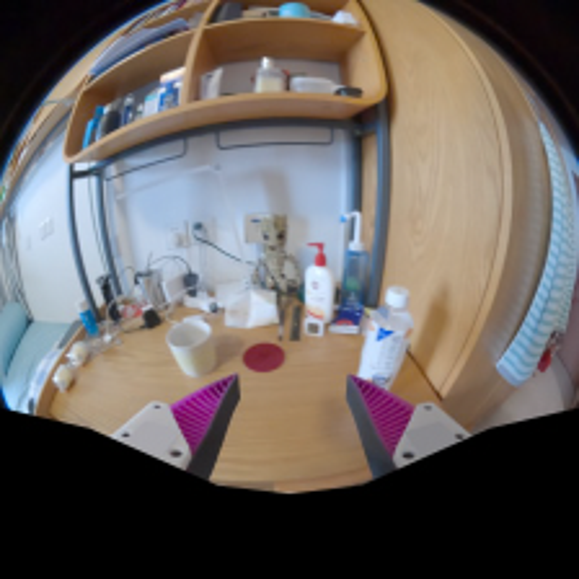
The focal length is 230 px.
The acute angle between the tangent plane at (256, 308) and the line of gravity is 28°.
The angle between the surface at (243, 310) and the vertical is 26°.
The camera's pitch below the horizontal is 28°.
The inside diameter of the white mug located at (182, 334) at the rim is 85 mm.
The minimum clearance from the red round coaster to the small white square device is 79 mm.
